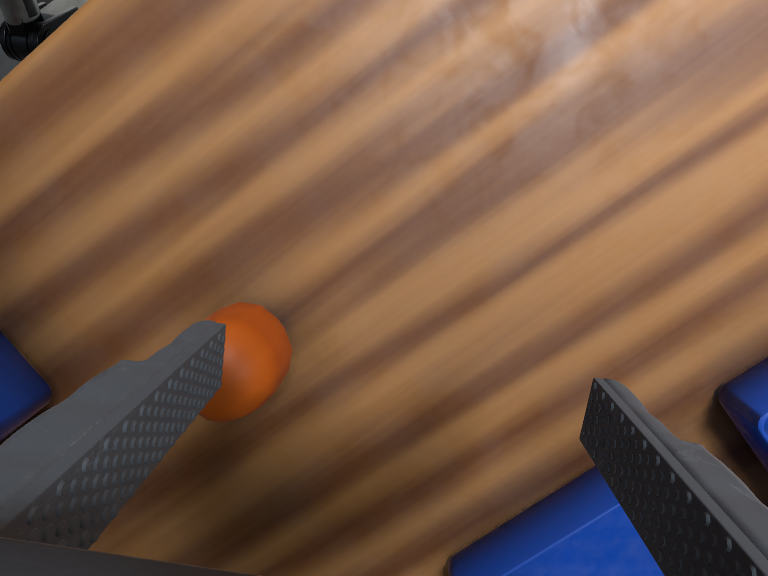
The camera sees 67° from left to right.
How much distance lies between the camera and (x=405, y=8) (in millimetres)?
348

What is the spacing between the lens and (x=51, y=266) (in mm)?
389

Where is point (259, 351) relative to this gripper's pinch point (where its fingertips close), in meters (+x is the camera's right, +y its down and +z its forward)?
(-0.076, 0.002, 0.115)

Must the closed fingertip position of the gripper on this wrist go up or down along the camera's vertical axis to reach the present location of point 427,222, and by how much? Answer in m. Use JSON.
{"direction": "up", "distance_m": 0.075}

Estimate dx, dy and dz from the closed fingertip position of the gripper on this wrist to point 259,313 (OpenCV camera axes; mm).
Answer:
(-83, -18, 146)

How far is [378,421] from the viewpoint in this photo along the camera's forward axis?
402 millimetres

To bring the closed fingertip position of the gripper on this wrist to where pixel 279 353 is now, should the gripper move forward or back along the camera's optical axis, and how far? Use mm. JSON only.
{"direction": "forward", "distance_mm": 134}

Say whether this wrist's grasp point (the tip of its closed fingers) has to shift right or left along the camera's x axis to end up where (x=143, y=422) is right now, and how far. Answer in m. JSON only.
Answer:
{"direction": "left", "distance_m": 0.065}

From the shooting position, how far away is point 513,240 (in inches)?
14.70

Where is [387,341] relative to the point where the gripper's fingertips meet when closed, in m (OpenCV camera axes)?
(-0.005, 0.003, 0.185)

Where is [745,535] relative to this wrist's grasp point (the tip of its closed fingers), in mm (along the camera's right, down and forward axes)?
(66, 17, -88)

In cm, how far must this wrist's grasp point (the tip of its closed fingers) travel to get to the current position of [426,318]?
18.2

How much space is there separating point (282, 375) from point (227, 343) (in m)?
0.05

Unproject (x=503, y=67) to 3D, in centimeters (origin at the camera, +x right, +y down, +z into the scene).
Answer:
(7.3, -13.4, 35.3)

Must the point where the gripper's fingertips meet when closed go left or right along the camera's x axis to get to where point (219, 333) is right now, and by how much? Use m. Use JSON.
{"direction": "left", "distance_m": 0.063}

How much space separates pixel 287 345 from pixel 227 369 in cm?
5.5

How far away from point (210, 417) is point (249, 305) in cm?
7.3

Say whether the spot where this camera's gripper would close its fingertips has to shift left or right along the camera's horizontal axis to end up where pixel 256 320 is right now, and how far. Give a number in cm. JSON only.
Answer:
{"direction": "left", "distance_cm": 8.2}

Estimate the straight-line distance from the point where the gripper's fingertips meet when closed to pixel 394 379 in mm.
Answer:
192

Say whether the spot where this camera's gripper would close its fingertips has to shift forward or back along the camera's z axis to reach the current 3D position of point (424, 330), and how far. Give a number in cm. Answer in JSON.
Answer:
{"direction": "forward", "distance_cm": 18.2}
